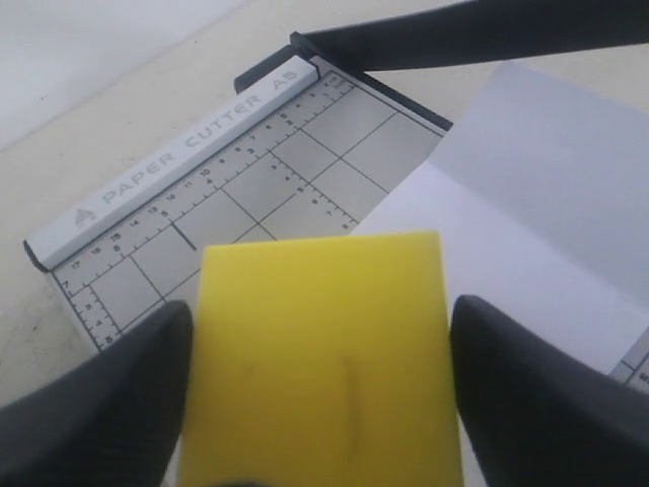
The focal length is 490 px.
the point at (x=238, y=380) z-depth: 107mm
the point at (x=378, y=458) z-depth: 98mm
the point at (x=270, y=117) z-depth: 253mm
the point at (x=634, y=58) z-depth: 289mm
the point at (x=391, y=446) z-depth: 98mm
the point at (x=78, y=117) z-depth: 339mm
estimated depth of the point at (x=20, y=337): 246mm
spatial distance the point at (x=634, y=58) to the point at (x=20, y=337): 369mm
